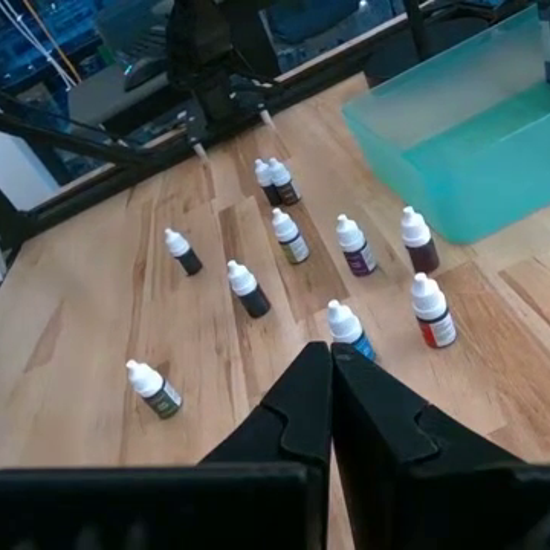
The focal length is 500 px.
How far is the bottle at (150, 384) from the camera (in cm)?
34.1
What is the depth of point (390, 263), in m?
0.364
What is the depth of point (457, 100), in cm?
46.3
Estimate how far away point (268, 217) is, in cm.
49.5
